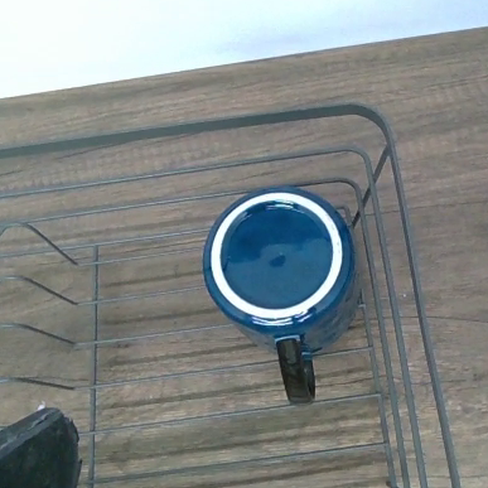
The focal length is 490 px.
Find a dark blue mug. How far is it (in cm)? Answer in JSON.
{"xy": [279, 266], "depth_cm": 25.9}
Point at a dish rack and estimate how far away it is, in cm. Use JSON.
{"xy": [52, 291], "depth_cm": 35.8}
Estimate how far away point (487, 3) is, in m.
0.413
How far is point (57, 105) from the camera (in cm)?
44.0
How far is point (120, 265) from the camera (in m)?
0.383
